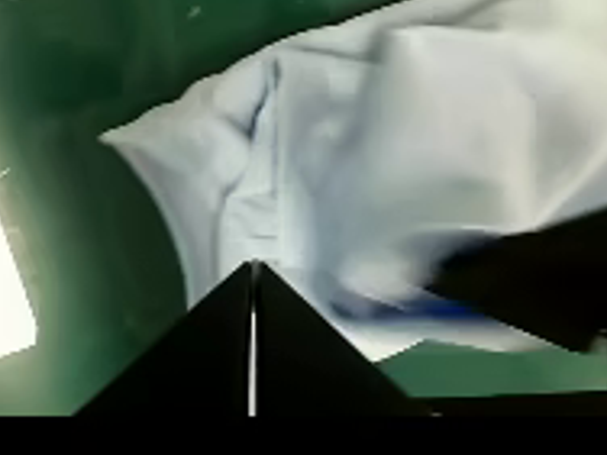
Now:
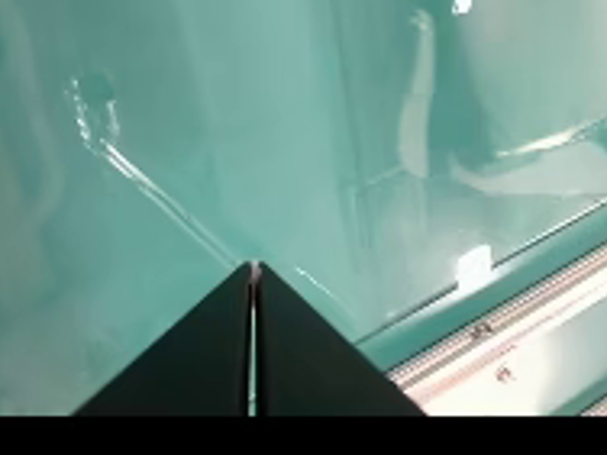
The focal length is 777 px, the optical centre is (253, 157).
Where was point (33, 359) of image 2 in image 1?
out of view
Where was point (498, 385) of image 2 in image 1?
out of view
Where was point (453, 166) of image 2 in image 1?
out of view
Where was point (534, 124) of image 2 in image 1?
out of view
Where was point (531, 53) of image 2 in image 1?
out of view
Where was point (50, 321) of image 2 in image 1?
out of view
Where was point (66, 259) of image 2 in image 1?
out of view
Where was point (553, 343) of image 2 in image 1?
out of view
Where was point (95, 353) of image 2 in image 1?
out of view
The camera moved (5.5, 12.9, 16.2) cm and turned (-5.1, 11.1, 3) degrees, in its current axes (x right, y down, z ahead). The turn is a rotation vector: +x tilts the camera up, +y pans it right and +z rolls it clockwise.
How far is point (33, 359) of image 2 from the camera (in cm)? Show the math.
In image 1: out of view, so can't triangulate
Depth by eye ~ 33.5 cm
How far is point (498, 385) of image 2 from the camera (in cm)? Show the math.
In image 1: out of view, so can't triangulate
Depth by eye ~ 48.0 cm
